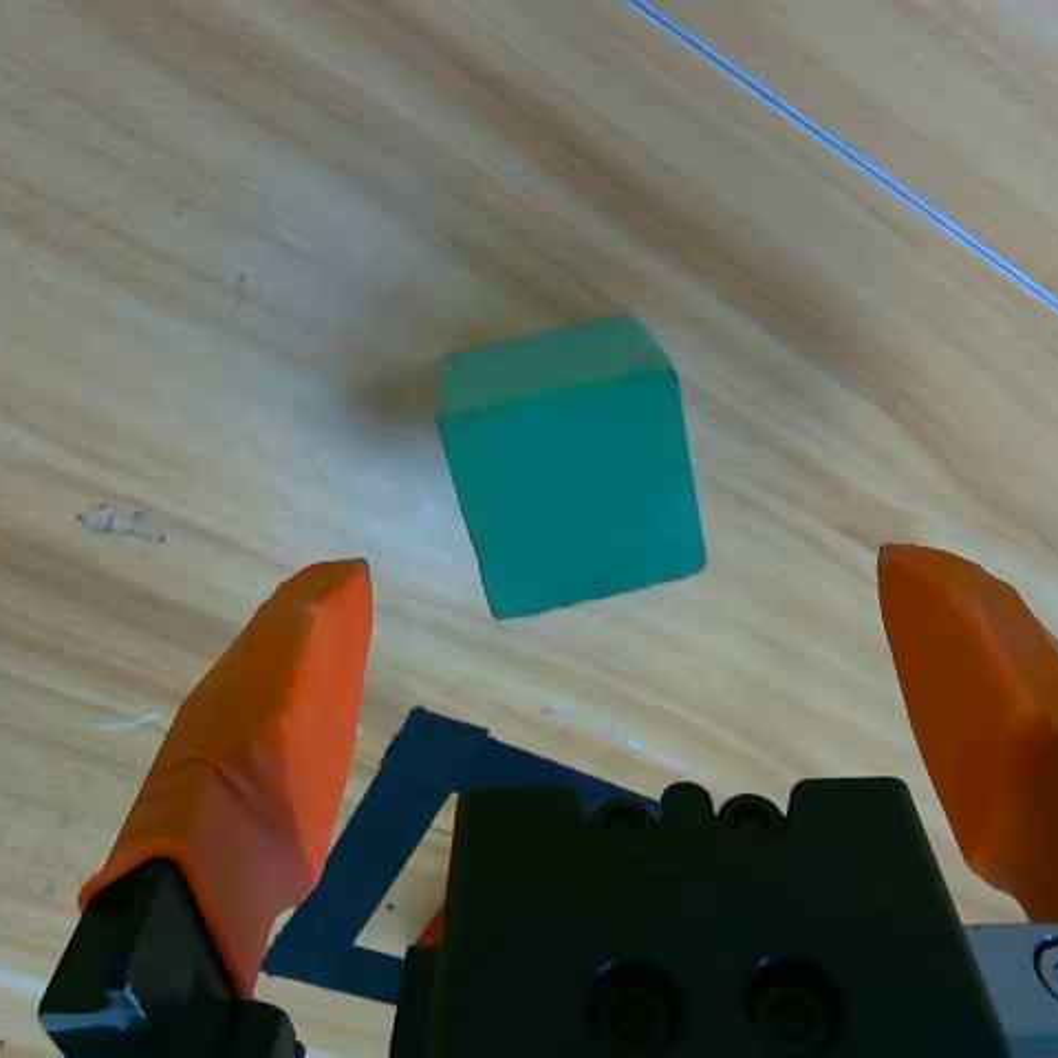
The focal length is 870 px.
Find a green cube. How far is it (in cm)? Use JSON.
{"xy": [563, 419], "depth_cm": 14.3}
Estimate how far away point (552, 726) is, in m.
0.219
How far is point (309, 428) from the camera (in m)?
0.180
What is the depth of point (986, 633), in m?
0.108
